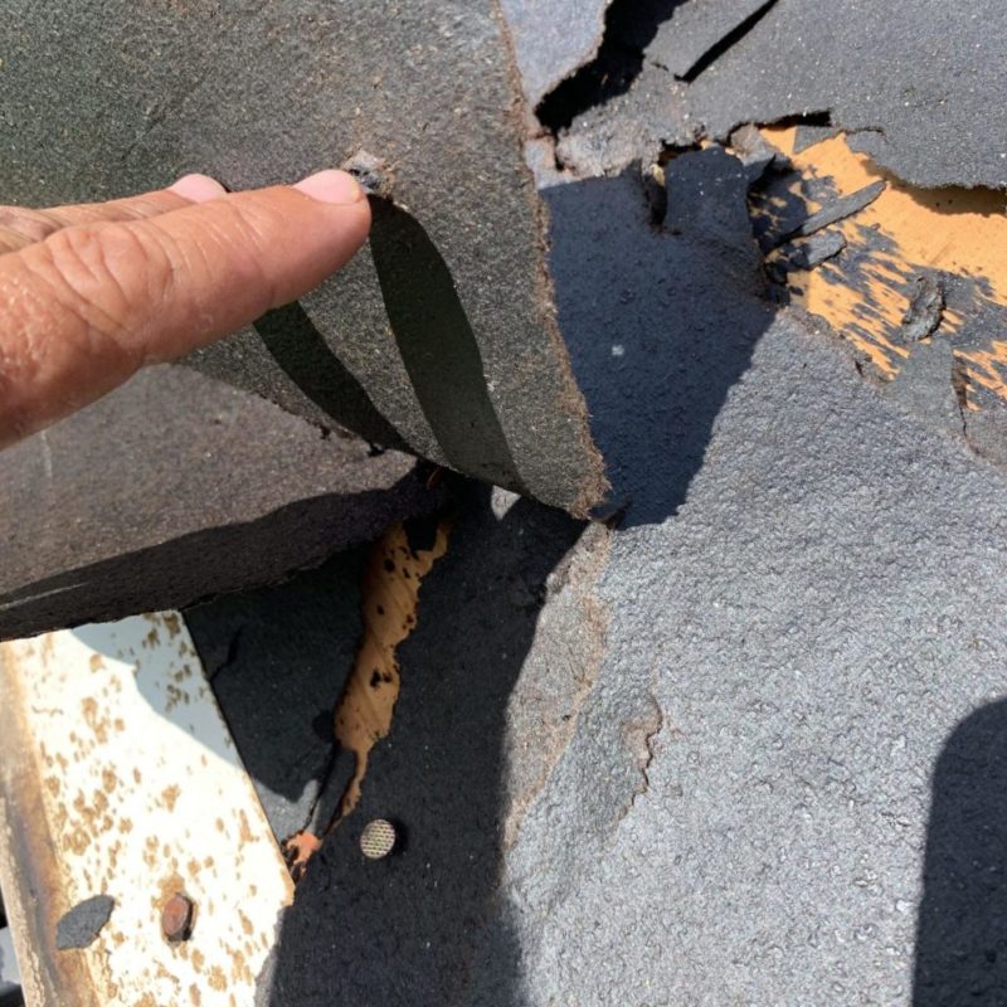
The debris fragment seen at x=837, y=210 lies at a distance from the surface at x=82, y=729 of about 0.32 m.
The depth at the debris fragment seen at x=837, y=210 is 0.38 m.
Between the surface at x=82, y=729 and the surface at x=757, y=82, the nearer to the camera turns out to be the surface at x=757, y=82.
